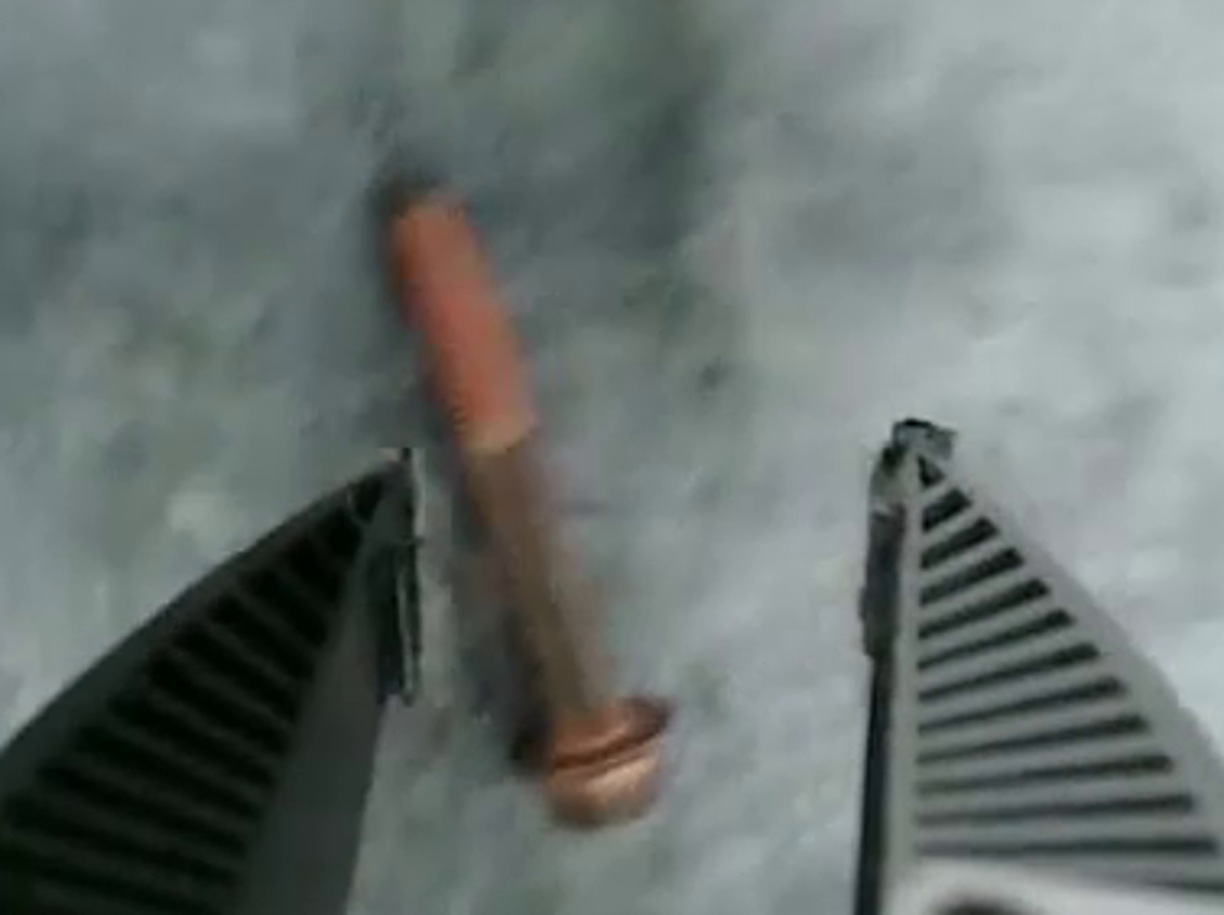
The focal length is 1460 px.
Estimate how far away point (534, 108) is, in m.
0.183
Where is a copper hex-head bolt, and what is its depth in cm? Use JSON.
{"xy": [602, 738], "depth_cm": 17.4}
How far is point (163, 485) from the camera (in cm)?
16.4
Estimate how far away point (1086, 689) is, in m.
0.086
